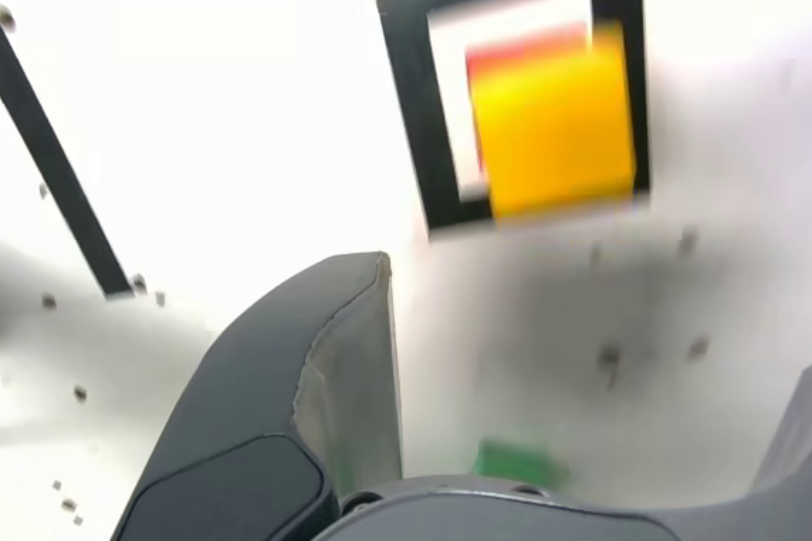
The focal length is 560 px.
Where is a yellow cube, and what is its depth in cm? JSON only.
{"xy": [552, 115], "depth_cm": 17.6}
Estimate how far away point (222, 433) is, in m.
0.08
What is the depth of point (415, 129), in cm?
23.9
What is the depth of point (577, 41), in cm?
21.3
